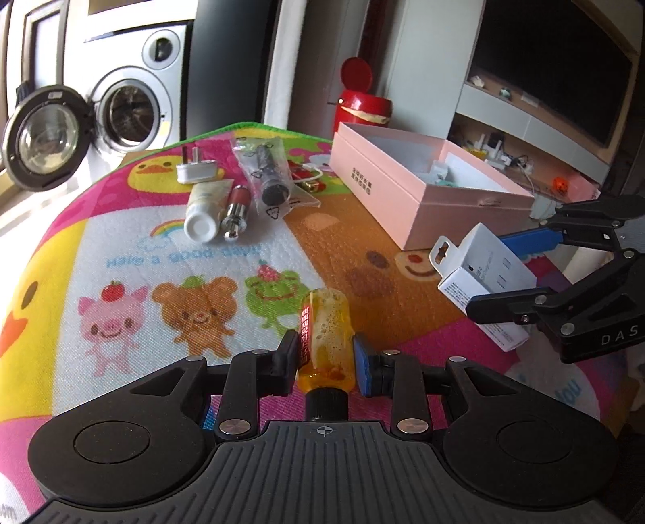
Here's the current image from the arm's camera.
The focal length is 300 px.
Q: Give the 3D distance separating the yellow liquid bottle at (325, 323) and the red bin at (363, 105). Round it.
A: The distance is about 125 cm.
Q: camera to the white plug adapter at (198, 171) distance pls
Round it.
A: Approximately 29 cm.
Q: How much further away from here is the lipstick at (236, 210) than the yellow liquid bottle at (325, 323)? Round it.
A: By about 11 cm.
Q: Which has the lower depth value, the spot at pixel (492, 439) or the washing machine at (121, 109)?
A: The nearer one is the spot at pixel (492, 439).
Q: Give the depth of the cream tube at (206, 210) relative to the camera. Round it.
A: 22 cm, roughly.
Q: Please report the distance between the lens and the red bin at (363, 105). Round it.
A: About 116 cm.
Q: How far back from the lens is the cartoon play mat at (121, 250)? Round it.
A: The depth is 20 cm.
